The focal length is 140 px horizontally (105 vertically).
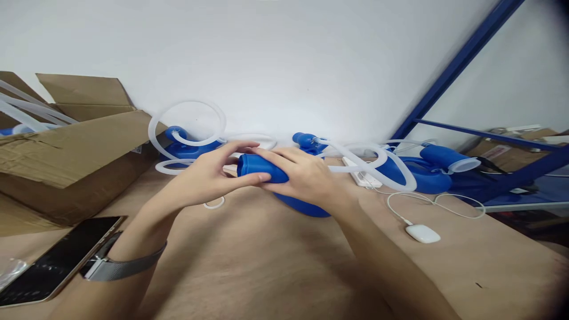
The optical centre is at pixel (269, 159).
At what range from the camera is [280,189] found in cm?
20.9

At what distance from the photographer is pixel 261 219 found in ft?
1.151

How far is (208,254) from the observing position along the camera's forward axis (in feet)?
0.911

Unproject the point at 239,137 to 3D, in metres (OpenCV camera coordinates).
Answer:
(-0.130, -0.124, 0.594)

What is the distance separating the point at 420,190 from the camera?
0.487m

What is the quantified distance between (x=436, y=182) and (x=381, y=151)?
341 mm

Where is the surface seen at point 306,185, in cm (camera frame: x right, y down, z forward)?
(5.1, 4.9, 18.6)

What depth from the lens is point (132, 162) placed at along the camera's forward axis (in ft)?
1.501

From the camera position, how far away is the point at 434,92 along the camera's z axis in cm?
52.5

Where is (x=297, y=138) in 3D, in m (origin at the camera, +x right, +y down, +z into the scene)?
(0.107, -0.102, 0.519)

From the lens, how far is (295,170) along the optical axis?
181 mm

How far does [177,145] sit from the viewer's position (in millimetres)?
522

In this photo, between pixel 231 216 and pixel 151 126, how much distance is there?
16.03 inches

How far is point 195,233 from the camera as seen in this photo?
0.311 metres

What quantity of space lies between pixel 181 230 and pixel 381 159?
0.502 meters
